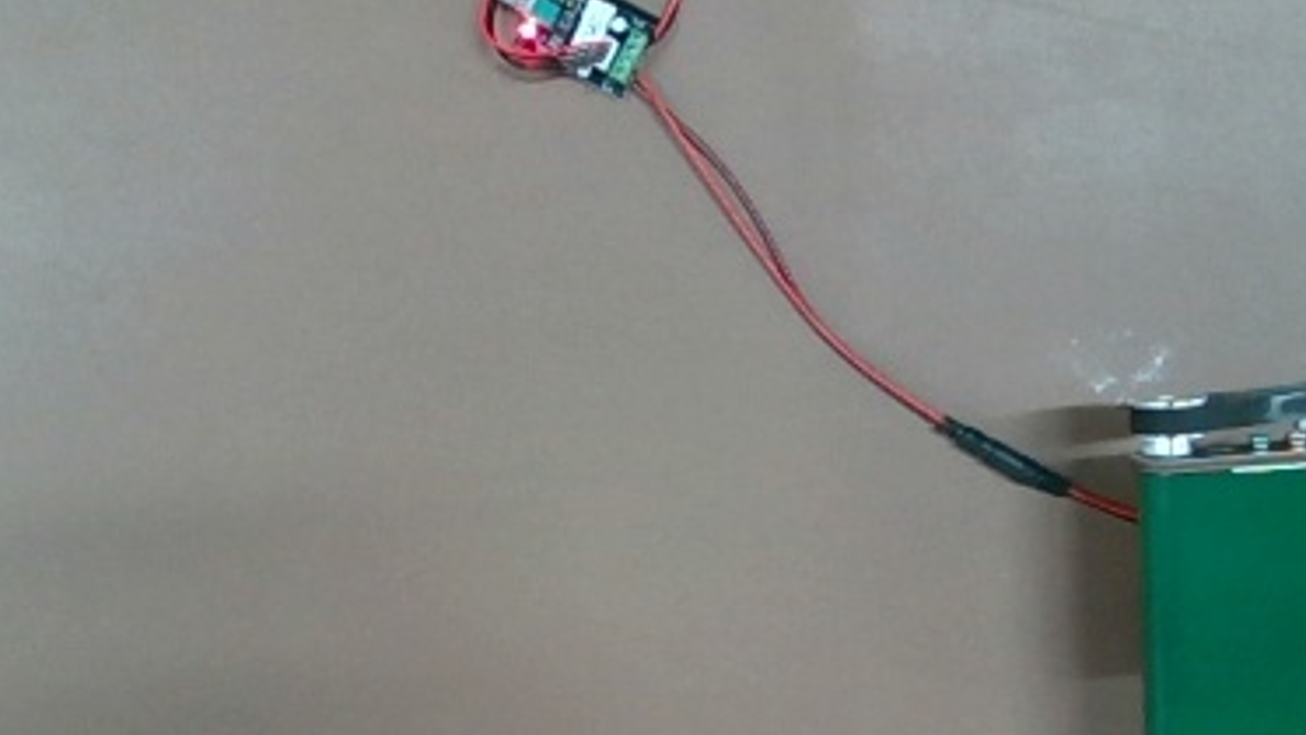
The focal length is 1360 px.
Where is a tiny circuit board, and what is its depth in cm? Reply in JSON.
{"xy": [589, 26], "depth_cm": 54.3}
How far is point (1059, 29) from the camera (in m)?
0.55
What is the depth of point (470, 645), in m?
0.59
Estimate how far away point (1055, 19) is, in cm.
54.4
